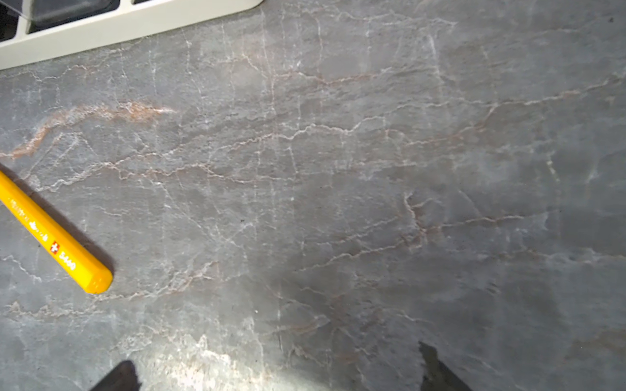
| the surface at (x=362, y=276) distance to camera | 142 mm |
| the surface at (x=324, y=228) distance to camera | 148 mm |
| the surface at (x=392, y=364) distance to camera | 136 mm |
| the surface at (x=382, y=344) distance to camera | 137 mm |
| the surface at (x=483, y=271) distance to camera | 135 mm |
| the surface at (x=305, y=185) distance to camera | 152 mm |
